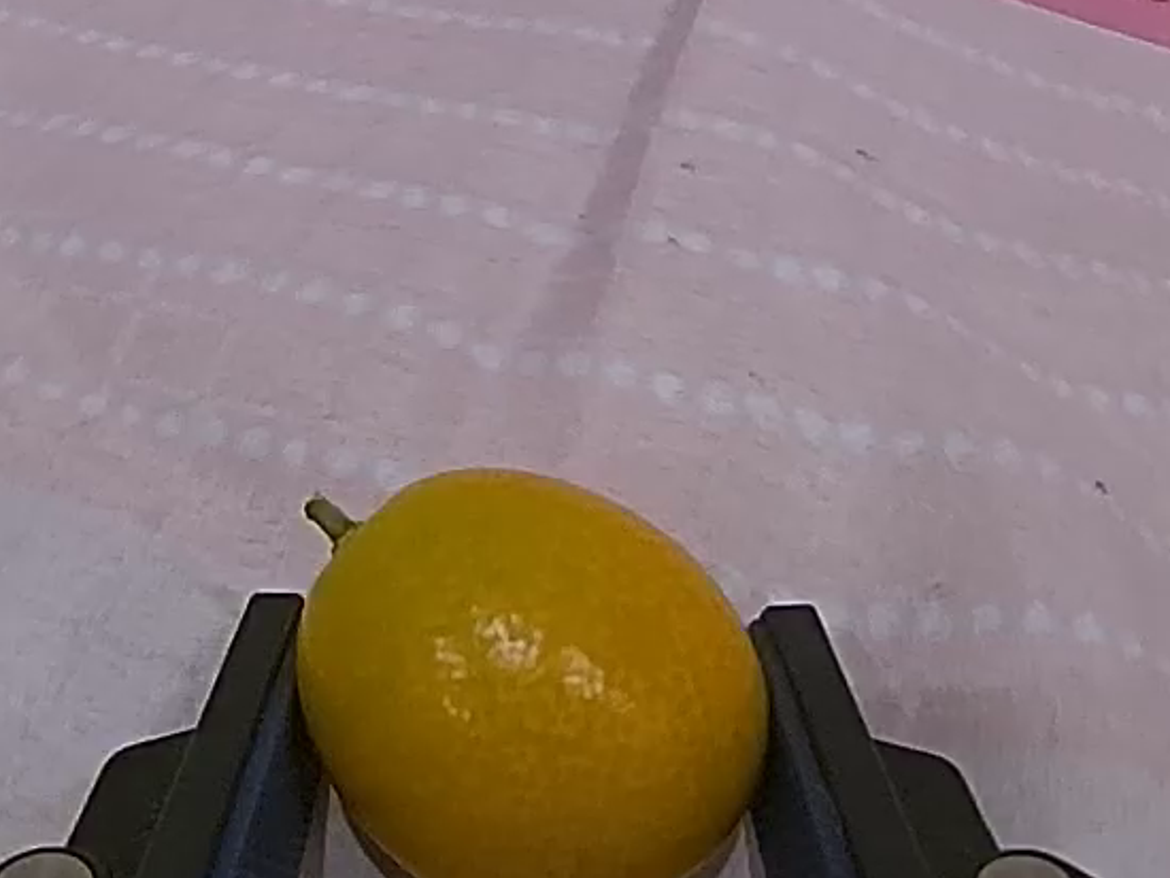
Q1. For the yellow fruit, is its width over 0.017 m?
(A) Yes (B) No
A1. A

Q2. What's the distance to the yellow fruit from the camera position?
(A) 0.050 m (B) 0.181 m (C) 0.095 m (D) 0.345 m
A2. C

